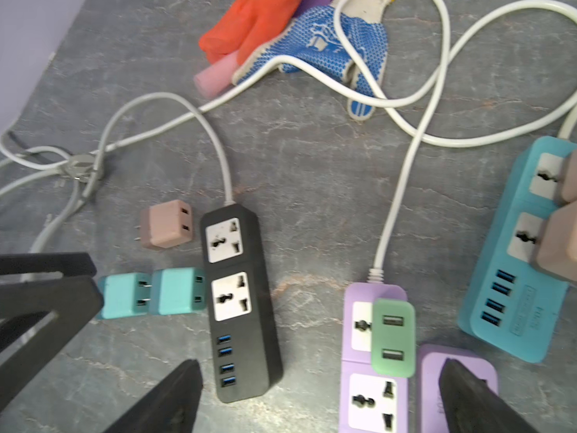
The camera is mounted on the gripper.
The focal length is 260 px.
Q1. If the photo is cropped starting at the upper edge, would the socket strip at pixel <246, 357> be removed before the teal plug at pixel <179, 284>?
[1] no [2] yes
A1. 1

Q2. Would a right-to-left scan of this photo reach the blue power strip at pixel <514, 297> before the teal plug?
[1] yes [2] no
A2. 1

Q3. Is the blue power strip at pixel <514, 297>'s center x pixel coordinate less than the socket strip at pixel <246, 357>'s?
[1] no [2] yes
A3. 1

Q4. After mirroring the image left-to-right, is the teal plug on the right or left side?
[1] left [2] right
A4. 2

